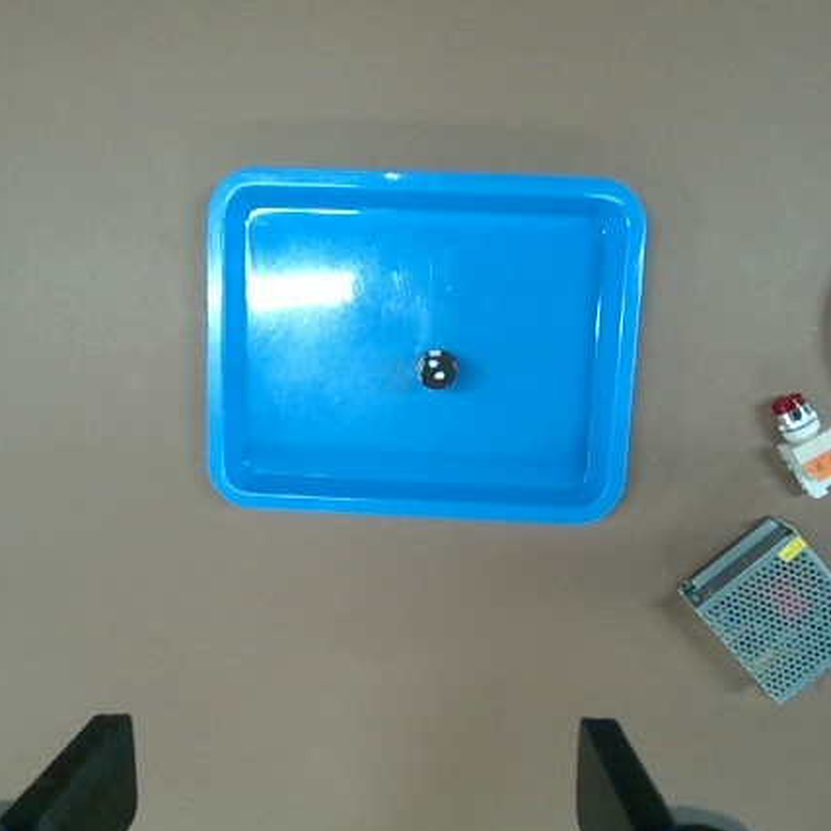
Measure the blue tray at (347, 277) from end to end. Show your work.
Physical span: about 33.2 cm
Edge pixels: (208, 338), (634, 352)
Span in pixels = sqrt((634 - 208)^2 + (352 - 338)^2) = 426 px
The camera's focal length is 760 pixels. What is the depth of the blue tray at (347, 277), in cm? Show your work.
Depth = focal length * physical span / span in pixels = 760 * 33.2 / 426 = 59.2 cm
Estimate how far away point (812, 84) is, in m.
0.571
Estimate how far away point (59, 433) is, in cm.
63.8
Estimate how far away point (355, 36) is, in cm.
57.9
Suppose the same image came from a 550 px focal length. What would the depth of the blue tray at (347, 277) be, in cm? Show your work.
Depth = focal length * physical span / span in pixels = 550 * 33.2 / 426 = 42.9 cm
